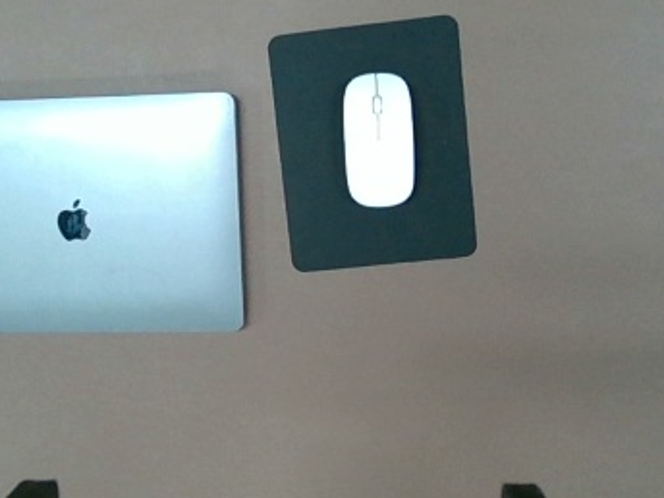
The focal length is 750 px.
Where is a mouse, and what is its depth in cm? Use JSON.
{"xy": [379, 120], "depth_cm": 63.4}
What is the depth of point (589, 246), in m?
0.652
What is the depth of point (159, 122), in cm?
65.5
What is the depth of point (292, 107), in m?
0.654
